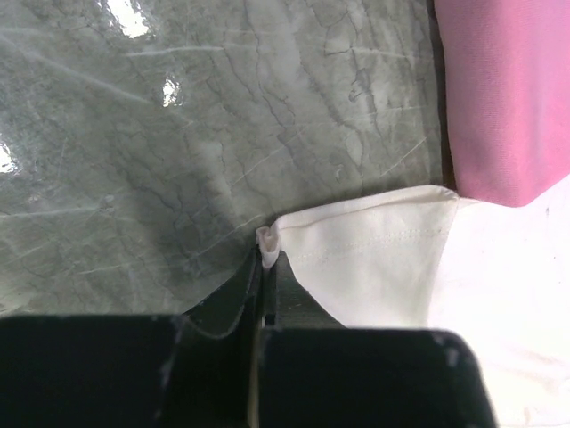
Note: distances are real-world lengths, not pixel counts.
1. I'm wondering how far the spot at 105,100 is from the spot at 36,302.
76 millimetres
2. how far is it the spot at 552,170 to the spot at 281,259
124 millimetres
3. which is nearer, the spot at 552,170 or the spot at 105,100
the spot at 105,100
4. Could you estimate how far the spot at 297,243 is from the camera?
157 millimetres
